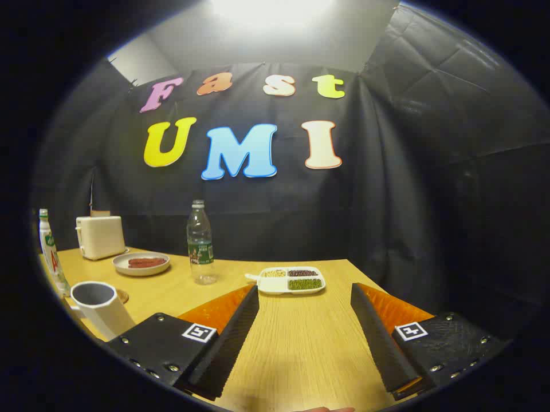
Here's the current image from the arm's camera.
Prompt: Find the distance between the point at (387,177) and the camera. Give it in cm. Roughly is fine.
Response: ~65cm

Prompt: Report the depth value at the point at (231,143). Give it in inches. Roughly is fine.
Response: ~30in

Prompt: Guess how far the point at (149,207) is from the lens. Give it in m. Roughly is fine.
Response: ~0.77m

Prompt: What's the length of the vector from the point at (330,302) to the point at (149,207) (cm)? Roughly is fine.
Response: ~89cm

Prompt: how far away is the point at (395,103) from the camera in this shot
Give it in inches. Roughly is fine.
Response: ~25in

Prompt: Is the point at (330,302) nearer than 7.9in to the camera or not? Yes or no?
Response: No

